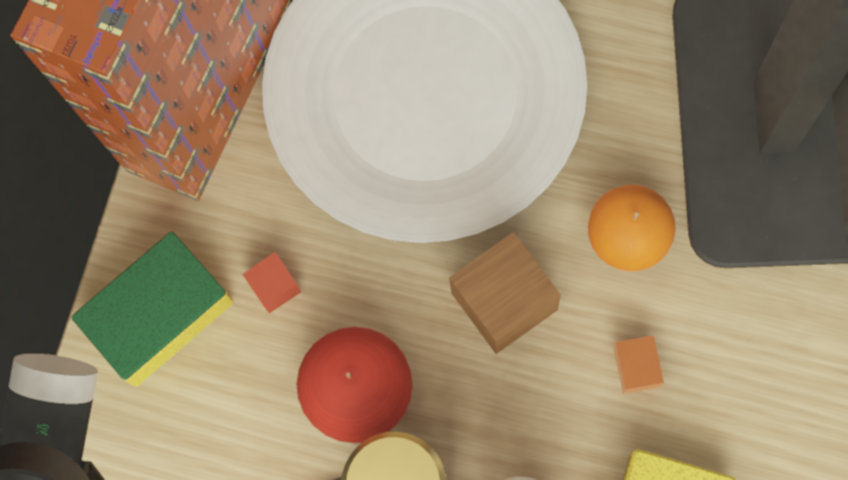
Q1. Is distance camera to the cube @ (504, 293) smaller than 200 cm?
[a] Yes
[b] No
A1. a

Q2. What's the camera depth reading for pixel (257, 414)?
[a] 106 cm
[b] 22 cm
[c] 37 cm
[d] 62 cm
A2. a

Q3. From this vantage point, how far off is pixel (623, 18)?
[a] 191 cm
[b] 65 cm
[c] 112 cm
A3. c

